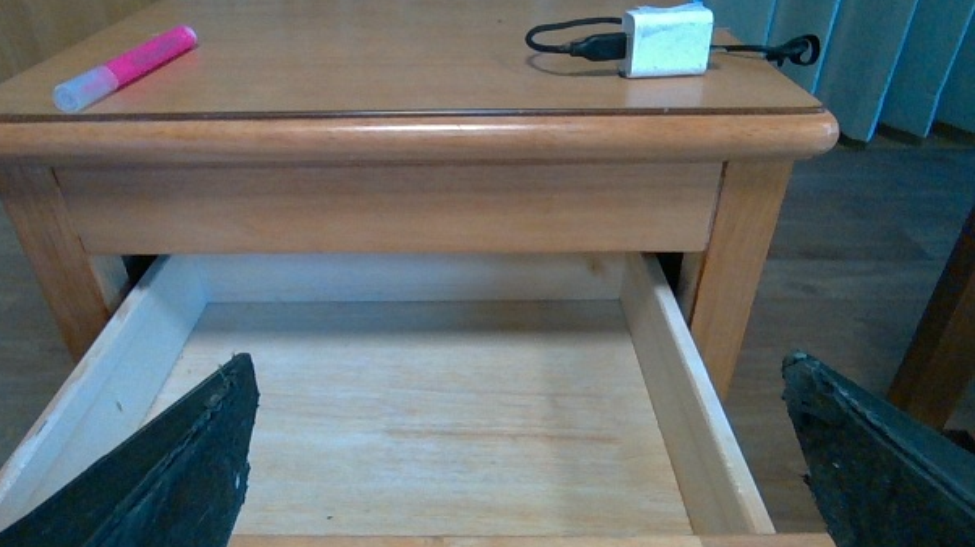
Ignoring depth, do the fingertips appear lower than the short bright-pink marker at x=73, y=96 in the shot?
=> yes
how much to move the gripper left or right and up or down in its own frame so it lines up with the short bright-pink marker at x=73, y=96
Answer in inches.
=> 8.4 to the left, then 1.6 down
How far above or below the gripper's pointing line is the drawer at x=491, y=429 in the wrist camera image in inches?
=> 9.7 down
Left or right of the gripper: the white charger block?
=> right
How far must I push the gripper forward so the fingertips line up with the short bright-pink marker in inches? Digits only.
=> 9.9
